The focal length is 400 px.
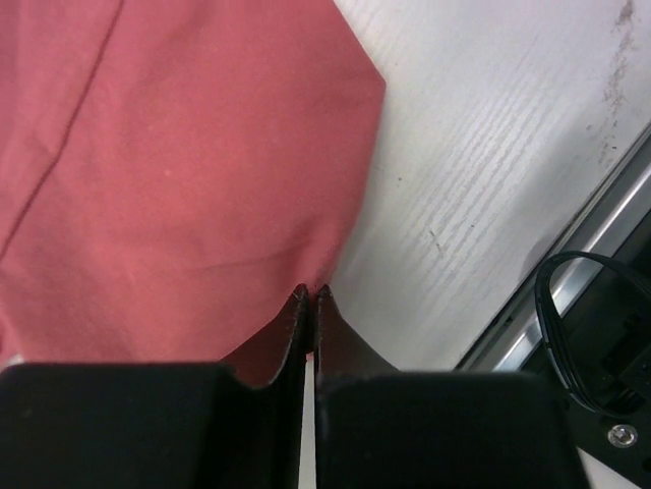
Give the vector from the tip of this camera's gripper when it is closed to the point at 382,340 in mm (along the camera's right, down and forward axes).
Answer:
(29, 14, 18)

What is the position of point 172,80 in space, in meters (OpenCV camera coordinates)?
(-0.064, -0.067, 0.158)

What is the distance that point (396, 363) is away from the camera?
0.548 feet

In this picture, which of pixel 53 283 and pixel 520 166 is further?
pixel 53 283

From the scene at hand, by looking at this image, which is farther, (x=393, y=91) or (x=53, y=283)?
(x=53, y=283)

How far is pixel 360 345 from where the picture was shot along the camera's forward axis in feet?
0.300

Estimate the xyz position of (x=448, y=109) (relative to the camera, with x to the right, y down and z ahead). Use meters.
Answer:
(0.044, -0.052, 0.150)

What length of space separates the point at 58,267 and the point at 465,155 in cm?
17.7

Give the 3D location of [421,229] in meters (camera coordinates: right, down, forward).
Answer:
(0.036, -0.007, 0.158)

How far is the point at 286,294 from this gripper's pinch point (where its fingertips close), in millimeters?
19

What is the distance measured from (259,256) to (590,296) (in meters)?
0.127

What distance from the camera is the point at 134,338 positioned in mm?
172

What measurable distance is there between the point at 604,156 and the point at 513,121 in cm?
3.7

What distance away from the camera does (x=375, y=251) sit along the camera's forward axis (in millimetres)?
161

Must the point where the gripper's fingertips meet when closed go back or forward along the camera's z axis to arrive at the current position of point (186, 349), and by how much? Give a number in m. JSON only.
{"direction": "forward", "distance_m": 0.022}

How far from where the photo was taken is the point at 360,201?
0.156 m

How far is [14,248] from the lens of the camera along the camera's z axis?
171mm

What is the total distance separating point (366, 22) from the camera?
148 mm

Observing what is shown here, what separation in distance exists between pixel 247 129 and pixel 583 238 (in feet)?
0.448

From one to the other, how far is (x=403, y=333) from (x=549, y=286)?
0.059m

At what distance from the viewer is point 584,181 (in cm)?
14.9

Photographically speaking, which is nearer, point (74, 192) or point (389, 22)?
point (389, 22)

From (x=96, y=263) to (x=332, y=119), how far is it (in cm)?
11.8

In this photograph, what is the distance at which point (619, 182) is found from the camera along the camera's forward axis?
14.6cm

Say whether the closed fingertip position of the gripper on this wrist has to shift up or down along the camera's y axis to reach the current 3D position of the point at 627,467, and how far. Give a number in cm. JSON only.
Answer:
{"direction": "down", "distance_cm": 5.8}
